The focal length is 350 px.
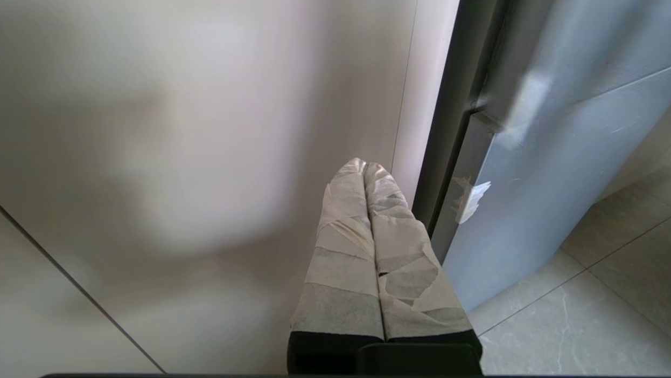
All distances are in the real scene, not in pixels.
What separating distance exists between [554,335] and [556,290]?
0.161m

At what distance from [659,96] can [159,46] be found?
89.7cm

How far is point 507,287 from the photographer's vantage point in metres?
1.133

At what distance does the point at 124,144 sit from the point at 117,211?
85 mm

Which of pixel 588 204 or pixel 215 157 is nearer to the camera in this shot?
pixel 215 157

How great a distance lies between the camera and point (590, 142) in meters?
0.690

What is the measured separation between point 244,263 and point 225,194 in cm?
15.0

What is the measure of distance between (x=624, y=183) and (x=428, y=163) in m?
1.127

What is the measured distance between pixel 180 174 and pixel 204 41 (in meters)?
0.147

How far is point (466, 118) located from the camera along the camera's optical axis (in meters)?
0.548

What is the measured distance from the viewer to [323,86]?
410 millimetres

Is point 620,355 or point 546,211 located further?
point 620,355

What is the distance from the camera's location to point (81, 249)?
1.284ft

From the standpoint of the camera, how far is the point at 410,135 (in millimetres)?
546

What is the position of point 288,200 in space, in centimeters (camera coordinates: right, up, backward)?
(-6.7, -1.5, -50.3)

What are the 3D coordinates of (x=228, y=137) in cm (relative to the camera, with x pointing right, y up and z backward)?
(-11.9, 5.7, -39.0)

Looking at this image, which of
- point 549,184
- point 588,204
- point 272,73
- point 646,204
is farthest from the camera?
point 646,204

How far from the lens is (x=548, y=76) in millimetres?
466

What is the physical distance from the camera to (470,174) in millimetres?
566

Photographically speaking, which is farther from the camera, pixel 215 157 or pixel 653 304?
pixel 653 304

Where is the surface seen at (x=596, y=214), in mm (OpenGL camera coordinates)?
(1027, -101, -1404)

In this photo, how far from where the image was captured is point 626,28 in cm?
48.5

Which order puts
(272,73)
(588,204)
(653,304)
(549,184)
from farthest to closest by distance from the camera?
1. (653,304)
2. (588,204)
3. (549,184)
4. (272,73)
